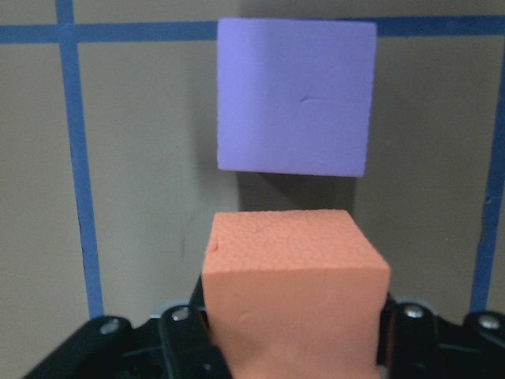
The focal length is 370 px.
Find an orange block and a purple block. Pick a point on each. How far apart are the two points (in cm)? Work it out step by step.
Orange block: at (292, 283), depth ≈ 11.4 cm
Purple block: at (297, 95), depth ≈ 14.5 cm
Difference across the image ≈ 6.6 cm
Depth difference = 14.5 − 11.4 = 3.1 cm
Total distance = √(difference across the image² + depth difference²) = √(6.6² + 3.1²) = 7.3 cm
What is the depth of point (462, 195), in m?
0.21
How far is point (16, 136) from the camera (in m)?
0.21
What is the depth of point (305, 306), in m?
0.12
